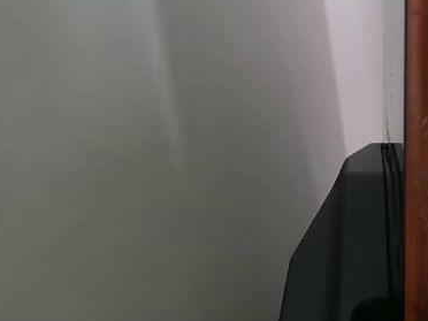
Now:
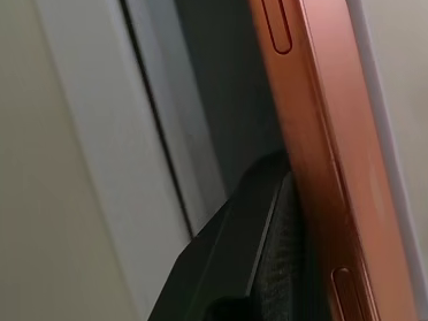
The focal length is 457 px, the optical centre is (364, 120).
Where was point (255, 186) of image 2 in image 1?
on the gripper
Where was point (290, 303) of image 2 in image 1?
on the gripper
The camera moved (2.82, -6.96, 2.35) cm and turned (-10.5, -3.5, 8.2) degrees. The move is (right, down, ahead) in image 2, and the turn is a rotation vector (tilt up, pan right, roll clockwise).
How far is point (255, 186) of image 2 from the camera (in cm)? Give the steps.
In image 1: it moves with the camera, so can't triangulate
Depth by eye ≈ 7.7 cm
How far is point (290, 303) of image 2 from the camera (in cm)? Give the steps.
In image 1: it moves with the camera, so can't triangulate
Depth by eye ≈ 7.3 cm
